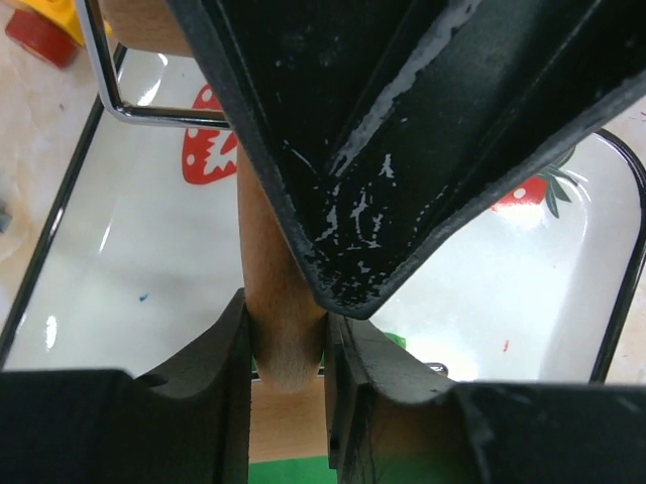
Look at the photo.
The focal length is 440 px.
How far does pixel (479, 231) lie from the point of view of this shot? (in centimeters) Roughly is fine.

22 cm

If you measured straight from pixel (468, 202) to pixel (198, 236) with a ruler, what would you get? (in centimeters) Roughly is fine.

16 cm

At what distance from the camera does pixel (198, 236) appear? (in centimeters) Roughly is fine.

21 cm

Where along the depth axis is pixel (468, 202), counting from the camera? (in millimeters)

67 mm

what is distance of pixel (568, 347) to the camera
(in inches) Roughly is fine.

9 in

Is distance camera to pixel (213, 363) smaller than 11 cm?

Yes

